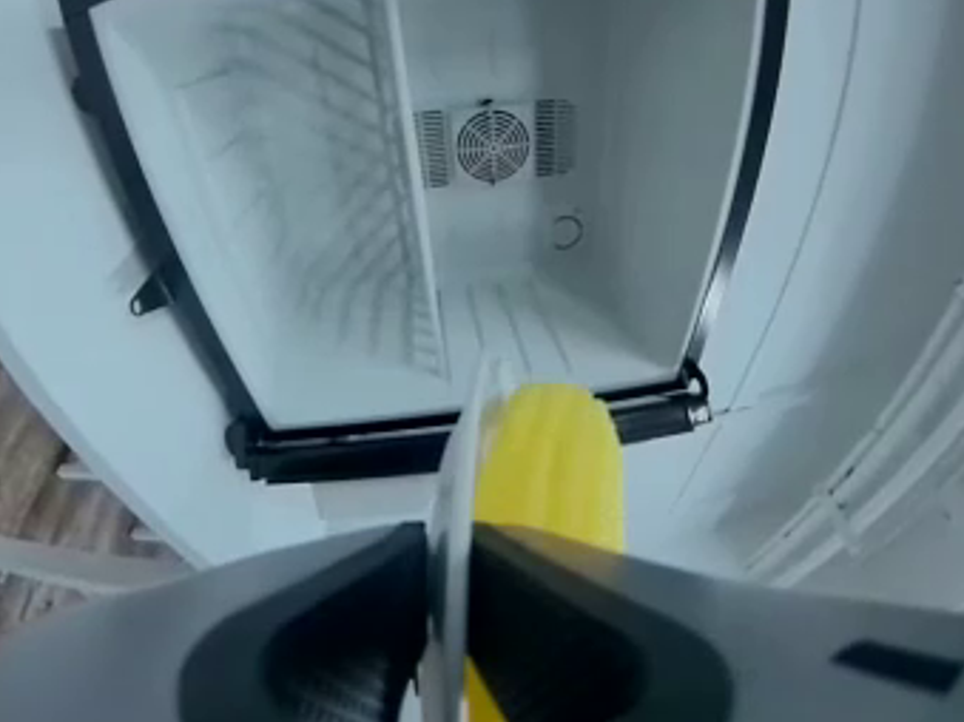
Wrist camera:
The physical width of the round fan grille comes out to 8.0 cm.
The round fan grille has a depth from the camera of 43.9 cm.
